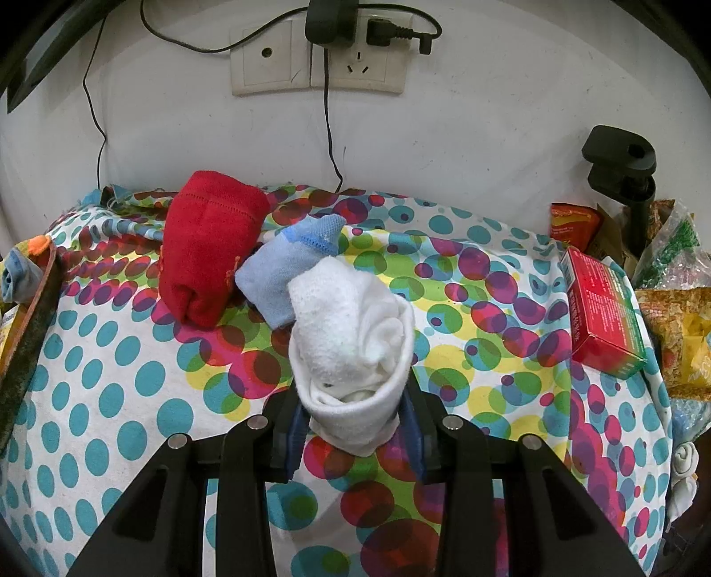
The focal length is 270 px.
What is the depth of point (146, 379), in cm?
12.6
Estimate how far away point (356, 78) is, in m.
0.18
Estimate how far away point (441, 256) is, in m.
0.20
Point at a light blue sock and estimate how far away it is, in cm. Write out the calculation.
Position in the image: (262, 279)
Opposite edges: (254, 304), (342, 228)
Size in pixels = √((342 − 254)² + (304 − 228)²) = 116 px
True size ≈ 6.3 cm
Distance from the camera = focal length × true size ÷ size in pixels = 270 × 6.3 ÷ 116 = 14.7 cm
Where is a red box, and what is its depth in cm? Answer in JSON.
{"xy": [583, 273], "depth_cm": 16.4}
